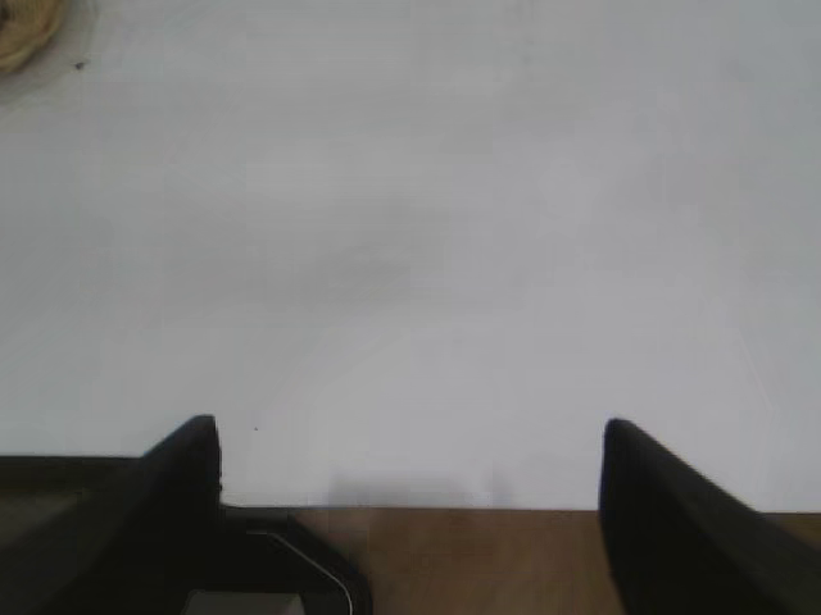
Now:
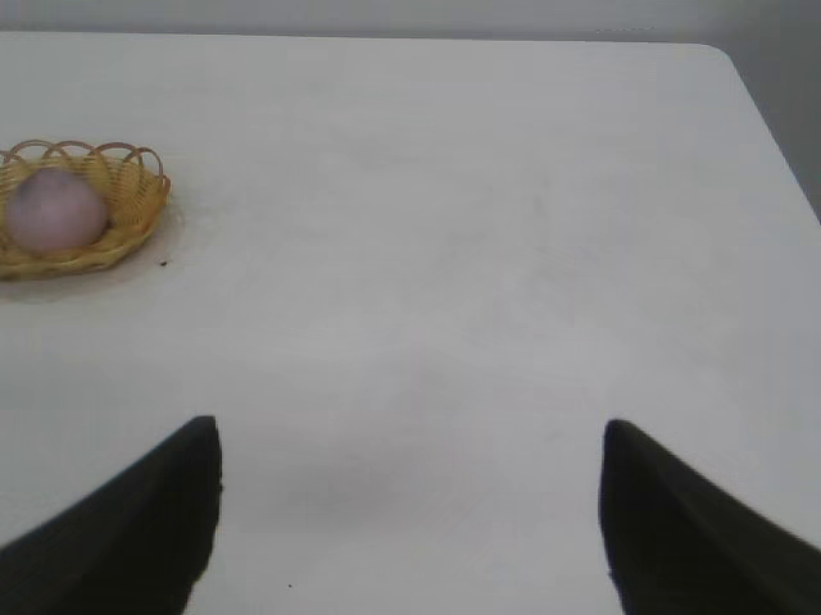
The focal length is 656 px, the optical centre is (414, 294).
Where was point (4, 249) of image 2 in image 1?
out of view
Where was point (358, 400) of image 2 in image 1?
[314, 236]
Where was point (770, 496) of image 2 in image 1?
[724, 334]
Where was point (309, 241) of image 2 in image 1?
[249, 34]
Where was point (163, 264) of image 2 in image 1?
[79, 66]
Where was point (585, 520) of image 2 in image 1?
[540, 360]
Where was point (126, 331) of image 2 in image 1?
[49, 155]
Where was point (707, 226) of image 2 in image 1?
[715, 12]
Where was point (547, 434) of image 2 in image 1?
[510, 273]
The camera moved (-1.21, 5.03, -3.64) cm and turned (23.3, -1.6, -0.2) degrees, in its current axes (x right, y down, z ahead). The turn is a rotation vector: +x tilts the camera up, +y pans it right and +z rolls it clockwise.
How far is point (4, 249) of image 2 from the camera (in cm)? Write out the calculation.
In image 1: out of view, so can't triangulate
Estimated depth ~ 44.1 cm
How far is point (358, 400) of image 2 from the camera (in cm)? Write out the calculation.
In image 1: (314, 236)
Lens distortion: small
Corrected for the turn = (314, 236) rotated by (-23.3, 1.6, 0.2) degrees = (328, 510)
Disparity in y = 510 - 400 = 110 px
Pixels from centre = 510 - 294 = 216 px
Depth = (focal length * move down - pixels from centre * move ahead) / disparity = (656 * 5.03 - 216 * (-3.64)) / 110 = (3299.68 - (-786.24)) / 110 = 4085.92 / 110 = 37.1 cm
